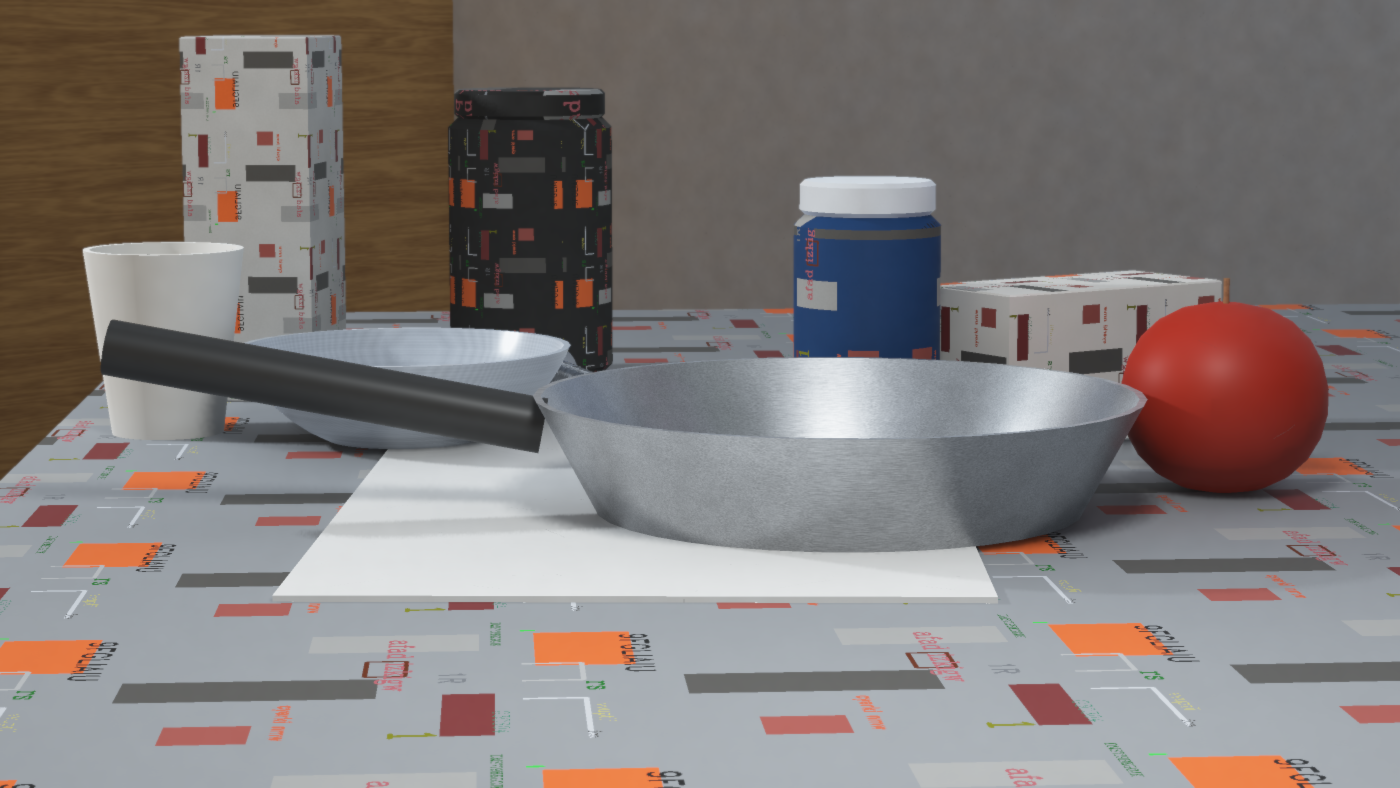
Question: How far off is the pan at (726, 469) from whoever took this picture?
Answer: 1.03 metres.

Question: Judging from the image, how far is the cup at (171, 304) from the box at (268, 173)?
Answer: 0.15 metres.

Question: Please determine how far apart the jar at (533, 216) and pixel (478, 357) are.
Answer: 0.14 metres.

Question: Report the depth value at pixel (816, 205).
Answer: 1.26 metres.

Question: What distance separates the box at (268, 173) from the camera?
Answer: 1.43 metres.

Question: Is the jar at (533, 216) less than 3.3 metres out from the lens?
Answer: Yes.

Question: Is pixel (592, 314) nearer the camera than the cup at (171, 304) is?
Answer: No.

